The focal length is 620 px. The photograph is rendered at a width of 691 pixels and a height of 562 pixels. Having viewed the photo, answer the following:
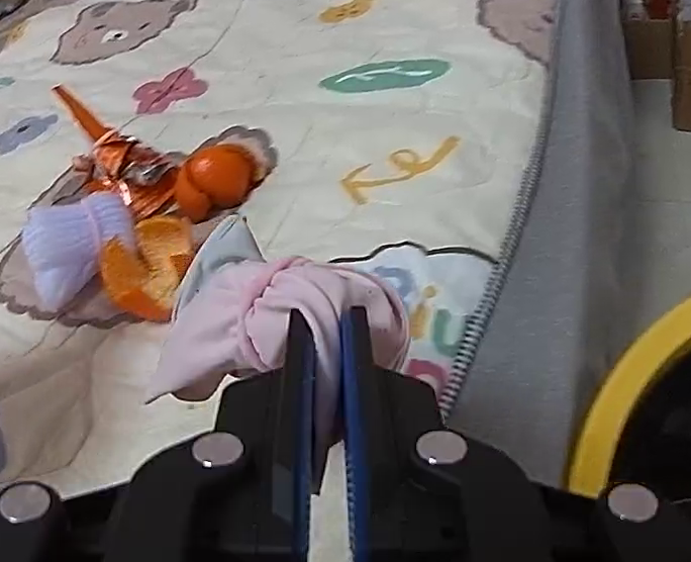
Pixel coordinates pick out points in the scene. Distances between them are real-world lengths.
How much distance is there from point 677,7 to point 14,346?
1314 millimetres

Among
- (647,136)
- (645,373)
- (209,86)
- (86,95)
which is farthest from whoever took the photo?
(647,136)

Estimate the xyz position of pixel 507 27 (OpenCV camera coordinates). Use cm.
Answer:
(14.7, -22.0, 50.5)

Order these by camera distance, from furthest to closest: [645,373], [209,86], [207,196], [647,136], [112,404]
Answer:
[647,136], [209,86], [207,196], [112,404], [645,373]

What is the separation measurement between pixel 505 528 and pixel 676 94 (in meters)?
1.350

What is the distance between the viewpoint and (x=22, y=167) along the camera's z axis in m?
0.549

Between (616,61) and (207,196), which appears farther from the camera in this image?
(616,61)

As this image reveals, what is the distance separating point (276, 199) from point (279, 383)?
31.9cm

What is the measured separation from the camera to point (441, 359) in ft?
1.013

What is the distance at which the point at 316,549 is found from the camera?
0.251 meters

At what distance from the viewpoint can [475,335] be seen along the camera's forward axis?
1.069 ft

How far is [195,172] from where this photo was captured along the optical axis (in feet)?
1.339

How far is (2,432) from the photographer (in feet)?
1.050

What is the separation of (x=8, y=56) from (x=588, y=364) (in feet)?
3.039

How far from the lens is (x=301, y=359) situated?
0.353 feet

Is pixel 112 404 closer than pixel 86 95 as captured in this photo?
Yes

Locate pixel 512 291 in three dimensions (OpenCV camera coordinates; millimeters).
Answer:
(96, 8, 349)

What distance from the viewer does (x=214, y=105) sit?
53.8 centimetres

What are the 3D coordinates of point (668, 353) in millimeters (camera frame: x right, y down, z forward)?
(169, 44, 296)

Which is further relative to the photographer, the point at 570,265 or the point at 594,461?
the point at 570,265

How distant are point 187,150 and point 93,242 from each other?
0.136 m

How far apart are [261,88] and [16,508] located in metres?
0.507

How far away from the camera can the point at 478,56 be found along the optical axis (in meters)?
0.481
